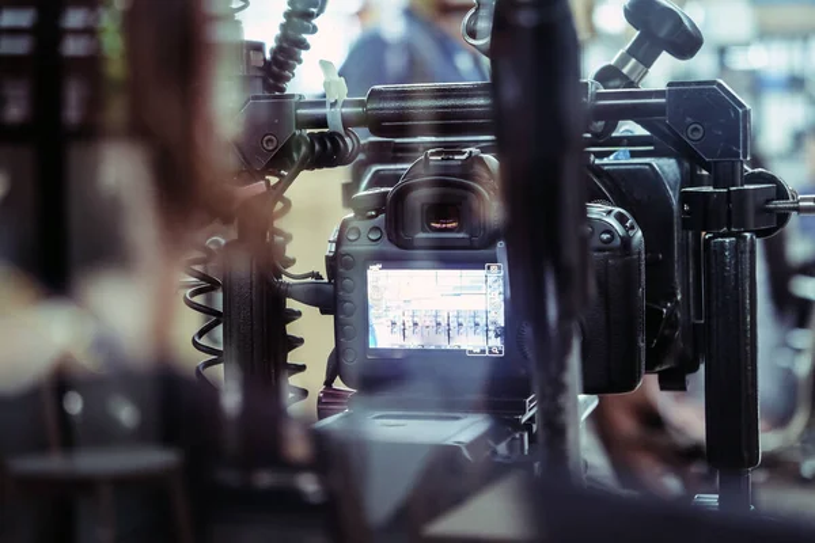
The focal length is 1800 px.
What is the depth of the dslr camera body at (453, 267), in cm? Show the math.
Endpoints: (326, 269), (642, 269)
Actual span ~ 14.2 cm
Span in pixels = 642 - 326 = 316 px
Distance from the camera = focal length * actual span / span in pixels = 1800 * 14.2 / 316 = 80.9 cm
